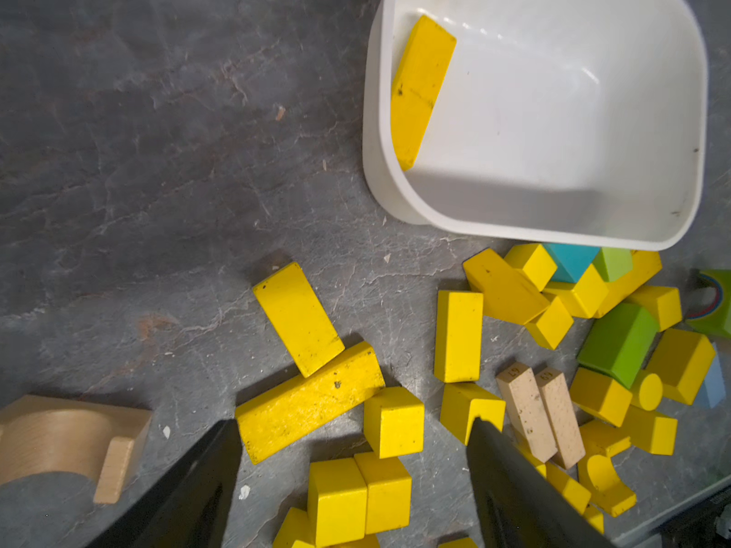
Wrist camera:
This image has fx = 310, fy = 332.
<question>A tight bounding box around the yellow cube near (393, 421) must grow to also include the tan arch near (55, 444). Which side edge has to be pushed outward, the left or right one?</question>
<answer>left</answer>
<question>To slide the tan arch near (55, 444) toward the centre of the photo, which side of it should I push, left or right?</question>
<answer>left</answer>
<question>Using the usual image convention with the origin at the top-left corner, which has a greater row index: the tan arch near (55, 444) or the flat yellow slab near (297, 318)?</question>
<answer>the tan arch</answer>
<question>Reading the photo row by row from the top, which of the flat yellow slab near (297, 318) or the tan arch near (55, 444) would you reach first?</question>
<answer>the flat yellow slab</answer>
